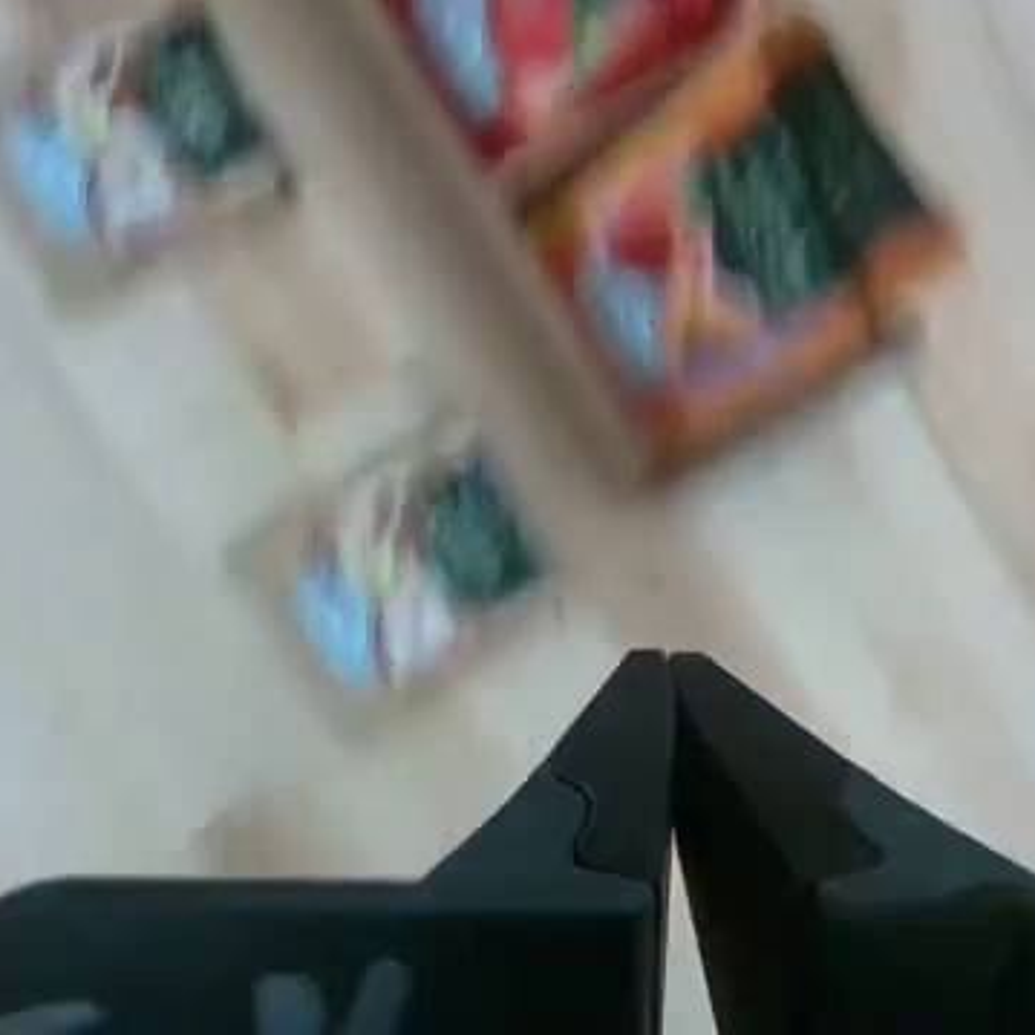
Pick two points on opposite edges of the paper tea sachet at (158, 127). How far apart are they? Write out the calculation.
Physical size ~ 7.0 cm
Edge pixels: (7, 199), (244, 87)
Apparent size = sqrt((244 - 7)**2 + (199 - 87)**2) = 262 px
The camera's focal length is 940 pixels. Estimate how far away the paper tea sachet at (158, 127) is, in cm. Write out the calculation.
Depth = focal length * physical size / apparent size = 940 * 7.0 / 262 = 25.1 cm
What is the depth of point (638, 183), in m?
0.215
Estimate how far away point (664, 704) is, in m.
0.089
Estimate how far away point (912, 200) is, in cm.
19.7
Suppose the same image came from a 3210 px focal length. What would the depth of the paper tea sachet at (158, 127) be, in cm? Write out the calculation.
Depth = focal length * physical size / apparent size = 3210 * 7.0 / 262 = 85.8 cm
